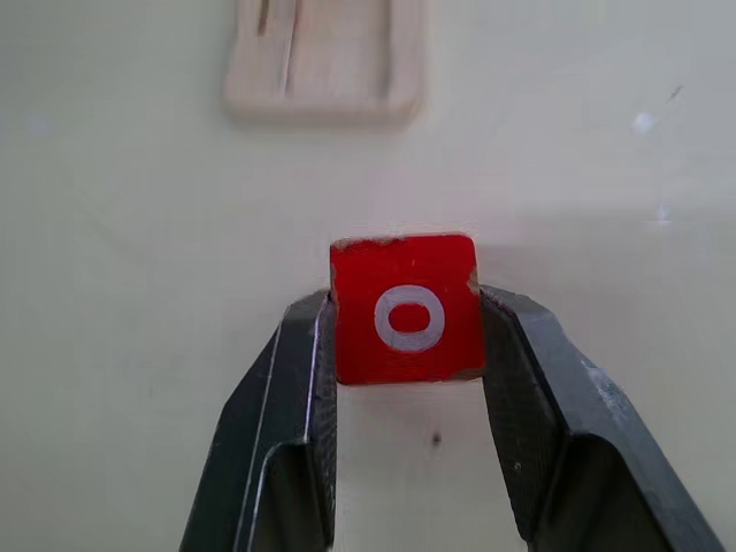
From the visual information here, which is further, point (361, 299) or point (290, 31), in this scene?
point (290, 31)

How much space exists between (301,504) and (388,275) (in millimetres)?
50

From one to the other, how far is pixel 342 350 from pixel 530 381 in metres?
0.042

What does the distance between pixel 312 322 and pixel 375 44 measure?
108 mm

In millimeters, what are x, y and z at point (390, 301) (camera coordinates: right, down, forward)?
(6, 6, 98)

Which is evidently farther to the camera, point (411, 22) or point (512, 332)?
point (411, 22)

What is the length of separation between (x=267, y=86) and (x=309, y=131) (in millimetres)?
20

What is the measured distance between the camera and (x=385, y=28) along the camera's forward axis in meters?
0.150

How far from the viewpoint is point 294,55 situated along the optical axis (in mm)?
148

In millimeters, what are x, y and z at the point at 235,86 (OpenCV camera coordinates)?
(-40, -60, 144)

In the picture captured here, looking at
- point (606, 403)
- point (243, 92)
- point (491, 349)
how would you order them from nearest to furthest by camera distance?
point (606, 403) → point (491, 349) → point (243, 92)

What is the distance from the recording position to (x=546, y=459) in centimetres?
6.2

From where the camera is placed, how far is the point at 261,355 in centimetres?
7.2

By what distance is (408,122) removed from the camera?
0.459ft

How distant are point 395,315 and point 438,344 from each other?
11 mm

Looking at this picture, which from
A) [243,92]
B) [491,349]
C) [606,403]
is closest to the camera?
[606,403]

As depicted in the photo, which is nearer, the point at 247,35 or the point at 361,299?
the point at 361,299

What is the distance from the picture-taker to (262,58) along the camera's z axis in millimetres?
149

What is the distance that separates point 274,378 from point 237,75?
115mm

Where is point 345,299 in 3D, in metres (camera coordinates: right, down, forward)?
(-0.004, 0.005, 0.099)

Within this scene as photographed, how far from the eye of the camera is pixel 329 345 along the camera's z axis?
0.084 metres

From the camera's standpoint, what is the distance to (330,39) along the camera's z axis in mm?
149

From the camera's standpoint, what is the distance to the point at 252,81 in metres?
0.144
